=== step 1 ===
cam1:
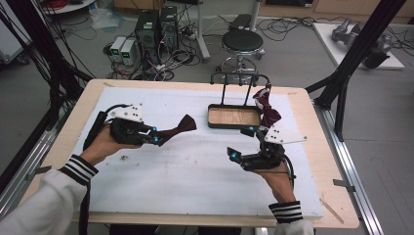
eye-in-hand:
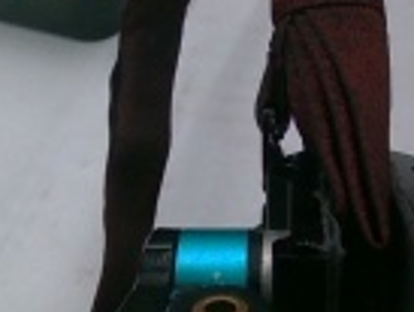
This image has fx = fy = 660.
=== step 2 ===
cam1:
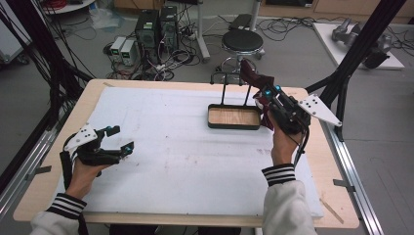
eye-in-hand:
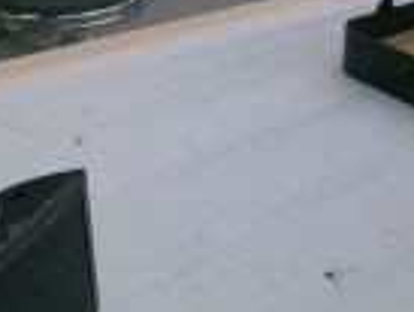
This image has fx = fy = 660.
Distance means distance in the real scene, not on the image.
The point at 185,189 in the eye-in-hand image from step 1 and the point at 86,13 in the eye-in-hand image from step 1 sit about 96 mm from each other.
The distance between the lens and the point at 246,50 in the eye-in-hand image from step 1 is 303 mm.
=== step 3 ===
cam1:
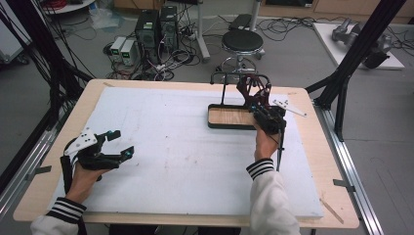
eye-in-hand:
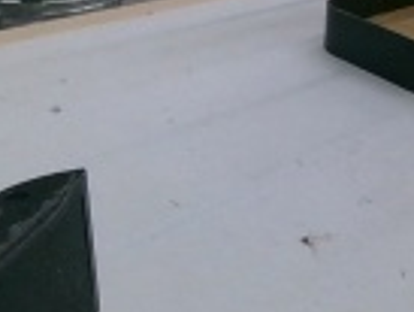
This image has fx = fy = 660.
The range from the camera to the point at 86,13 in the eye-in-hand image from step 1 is 300 mm.
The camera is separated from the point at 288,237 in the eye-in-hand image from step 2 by 273 mm.
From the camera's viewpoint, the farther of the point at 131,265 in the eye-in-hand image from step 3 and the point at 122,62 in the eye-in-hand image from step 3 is the point at 122,62 in the eye-in-hand image from step 3.
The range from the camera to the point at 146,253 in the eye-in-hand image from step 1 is 87 mm.
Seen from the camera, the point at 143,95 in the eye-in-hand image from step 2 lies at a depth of 387 mm.
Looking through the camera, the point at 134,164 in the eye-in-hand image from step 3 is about 298 mm away.
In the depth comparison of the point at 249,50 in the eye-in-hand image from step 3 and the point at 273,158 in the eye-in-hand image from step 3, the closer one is the point at 273,158 in the eye-in-hand image from step 3.
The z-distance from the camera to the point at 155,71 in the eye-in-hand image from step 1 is 160 mm.
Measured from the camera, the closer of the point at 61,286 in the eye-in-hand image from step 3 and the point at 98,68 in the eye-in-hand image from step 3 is the point at 61,286 in the eye-in-hand image from step 3.
